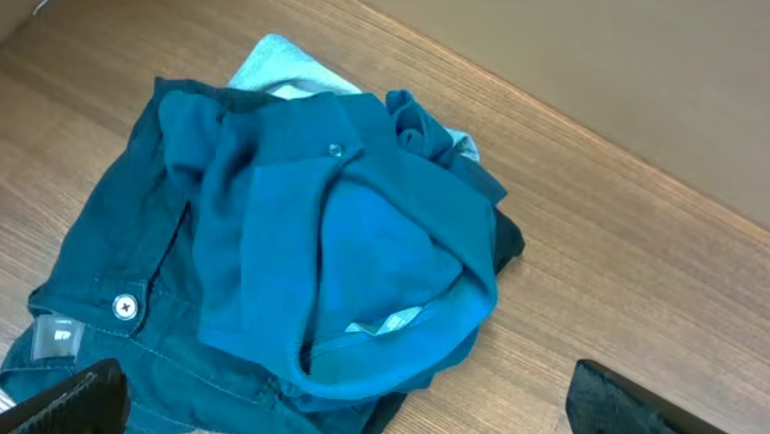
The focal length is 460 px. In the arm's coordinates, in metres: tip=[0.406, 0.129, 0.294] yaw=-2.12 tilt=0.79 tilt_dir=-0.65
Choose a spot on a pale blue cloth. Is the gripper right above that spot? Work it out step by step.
Pale blue cloth: at (281, 72)
Where the gripper would land: (317, 377)
Gap right in the picture ≈ -0.038 m
Gap up in the picture ≈ 0.254 m
Picture right, in the arm's axes = (cos(yaw), sin(yaw)) = (cos(-2.12), sin(-2.12)) = (-0.522, -0.853)
Picture up, in the arm's axes = (-sin(yaw), cos(yaw)) = (0.853, -0.522)
Move = gap right · picture right + gap up · picture up = -0.038 · (-0.522, -0.853) + 0.254 · (0.853, -0.522) = (0.236, -0.100) m
Goal = tip + move = (0.406, 0.129) + (0.236, -0.100) = (0.642, 0.029) m
Length of the move = √(0.236² + (-0.100)²) = 0.256 m
Lined up (within 0.02 m)? 0.256 ≥ 0.02, so no
